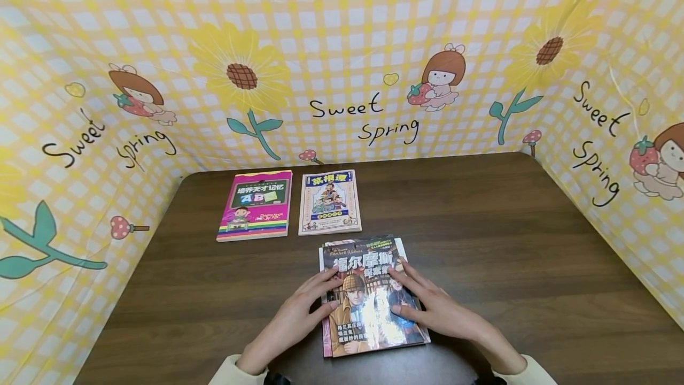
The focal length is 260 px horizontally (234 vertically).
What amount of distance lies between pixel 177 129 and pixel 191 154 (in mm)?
104

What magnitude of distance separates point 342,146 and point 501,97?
0.402 meters

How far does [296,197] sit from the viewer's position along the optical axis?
0.668m

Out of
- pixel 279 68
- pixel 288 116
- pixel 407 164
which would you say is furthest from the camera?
pixel 407 164

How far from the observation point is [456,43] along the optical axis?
50.8cm

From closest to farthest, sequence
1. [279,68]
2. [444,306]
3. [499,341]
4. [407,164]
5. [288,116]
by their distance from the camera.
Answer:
1. [499,341]
2. [444,306]
3. [279,68]
4. [288,116]
5. [407,164]

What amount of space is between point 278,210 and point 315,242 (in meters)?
0.131

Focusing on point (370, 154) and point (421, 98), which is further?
point (370, 154)

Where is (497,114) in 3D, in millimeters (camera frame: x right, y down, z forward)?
(361, -217, 651)

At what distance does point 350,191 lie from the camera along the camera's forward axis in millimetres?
661

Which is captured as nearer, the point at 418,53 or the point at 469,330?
the point at 469,330

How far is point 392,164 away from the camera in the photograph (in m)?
0.775

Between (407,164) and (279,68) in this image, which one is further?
(407,164)

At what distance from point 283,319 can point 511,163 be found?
738 mm

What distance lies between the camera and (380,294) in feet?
1.480

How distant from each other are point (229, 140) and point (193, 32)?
0.853 feet

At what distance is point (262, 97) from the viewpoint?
0.545 m

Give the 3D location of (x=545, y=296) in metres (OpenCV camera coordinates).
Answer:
(0.361, 0.215, 0.488)

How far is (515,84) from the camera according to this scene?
59.0 cm

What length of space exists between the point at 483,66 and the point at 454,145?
0.238 meters

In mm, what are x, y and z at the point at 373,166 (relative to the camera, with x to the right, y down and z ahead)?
(62, -86, 768)

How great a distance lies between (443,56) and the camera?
528 mm

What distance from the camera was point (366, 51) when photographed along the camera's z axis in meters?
0.476
